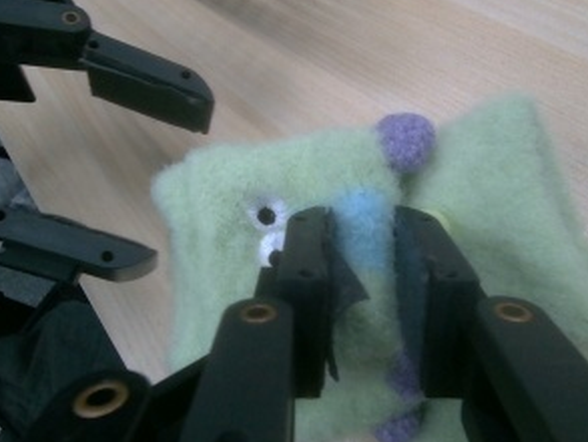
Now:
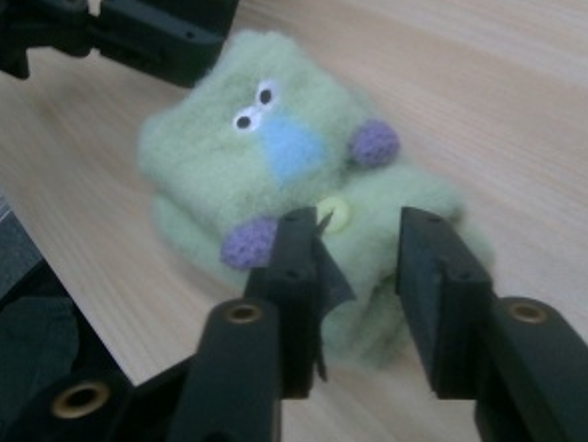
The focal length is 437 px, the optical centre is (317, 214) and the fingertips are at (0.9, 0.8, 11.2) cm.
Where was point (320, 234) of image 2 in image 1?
[431, 412]
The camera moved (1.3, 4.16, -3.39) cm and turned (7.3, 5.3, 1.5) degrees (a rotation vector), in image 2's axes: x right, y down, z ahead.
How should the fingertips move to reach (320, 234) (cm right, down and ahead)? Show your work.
Same point in image 1: (431, 412)
Lens distortion: small
Corrected for the turn = (431, 412) rotated by (-7.3, -5.3, -1.5) degrees = (401, 476)
Parallax in y = 476 - 234 = 242 px
Pixels from centre = 476 - 214 = 262 px
Depth = (focal length * move down - pixels from centre * move ahead) / parallax = (437 * 4.16 - 262 * (-3.39)) / 242 = (1817.92 - (-888.18)) / 242 = 2706.1 / 242 = 11.2 cm
Right of the camera = (x - centre x) * depth / focal length = (320 - 317) * 11.2 / 437 = 0.1 cm
Down from the camera = (y - centre y) * depth / focal length = (234 - 214) * 11.2 / 437 = 0.5 cm
From the fingertips = (right, down, depth) - fingertips = (0.1, 0.5, 11.2) - (0.9, 0.8, 11.2) = (-0.8, -0.3, 0.0) cm
If I closed now, would that point be between the fingertips? yes
